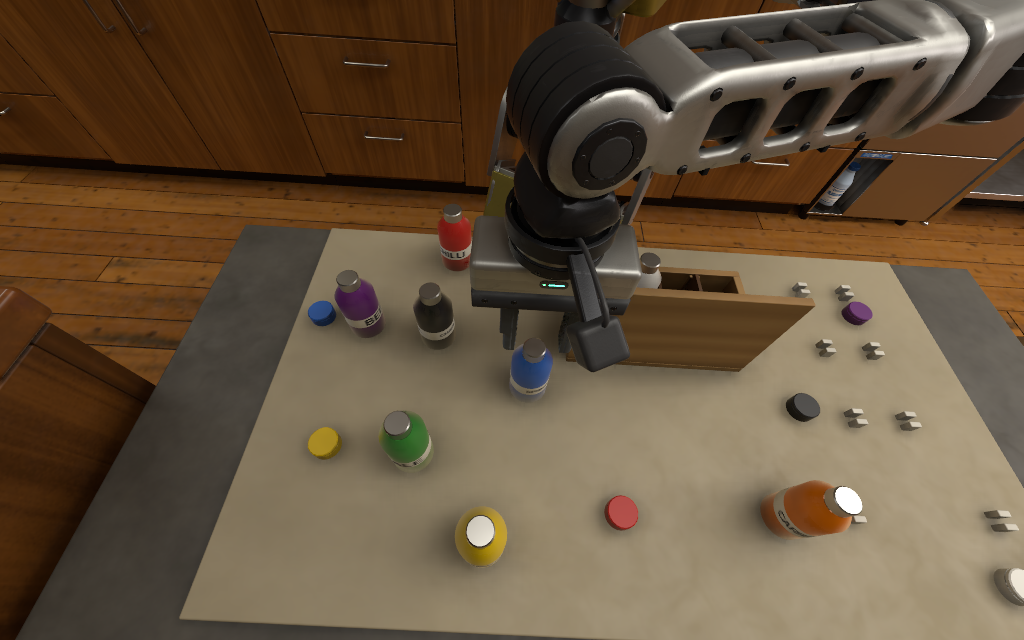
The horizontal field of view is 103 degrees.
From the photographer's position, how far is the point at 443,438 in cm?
43.6

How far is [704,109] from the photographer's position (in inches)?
7.16

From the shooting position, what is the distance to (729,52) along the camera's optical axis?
19.6cm

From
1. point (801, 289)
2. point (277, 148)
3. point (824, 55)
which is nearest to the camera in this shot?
point (824, 55)

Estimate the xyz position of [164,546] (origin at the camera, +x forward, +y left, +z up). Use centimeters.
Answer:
(37.8, 32.1, -20.9)

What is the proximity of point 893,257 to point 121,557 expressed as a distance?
2.543 metres

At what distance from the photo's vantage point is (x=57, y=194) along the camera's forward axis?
5.865 feet

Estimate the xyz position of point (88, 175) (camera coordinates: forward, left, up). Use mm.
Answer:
(1861, 1922, 656)

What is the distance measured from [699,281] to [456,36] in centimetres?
125.8

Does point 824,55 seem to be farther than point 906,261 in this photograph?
No

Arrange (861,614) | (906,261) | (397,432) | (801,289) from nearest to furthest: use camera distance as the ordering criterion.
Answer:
(397,432) < (861,614) < (801,289) < (906,261)

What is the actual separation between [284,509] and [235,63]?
1.620 metres

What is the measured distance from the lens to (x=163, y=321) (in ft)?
4.818

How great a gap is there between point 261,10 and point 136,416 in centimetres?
136.7

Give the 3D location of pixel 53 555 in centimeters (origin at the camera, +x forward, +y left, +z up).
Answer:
(38.4, 43.0, -22.1)

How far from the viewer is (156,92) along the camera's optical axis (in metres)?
1.488

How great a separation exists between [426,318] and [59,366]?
0.336 meters

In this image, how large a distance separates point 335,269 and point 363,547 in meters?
0.343

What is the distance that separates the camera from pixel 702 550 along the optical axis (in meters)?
0.389

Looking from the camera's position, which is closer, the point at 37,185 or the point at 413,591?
the point at 413,591

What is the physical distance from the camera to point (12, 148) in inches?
67.52

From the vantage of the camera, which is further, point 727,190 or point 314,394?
point 727,190

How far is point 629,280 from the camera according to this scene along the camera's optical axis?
0.263 metres
